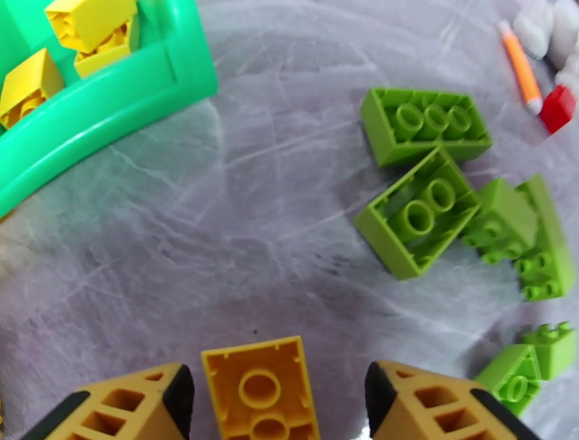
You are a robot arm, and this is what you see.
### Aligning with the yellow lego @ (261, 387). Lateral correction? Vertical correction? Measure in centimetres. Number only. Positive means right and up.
(-0.9, -0.2)

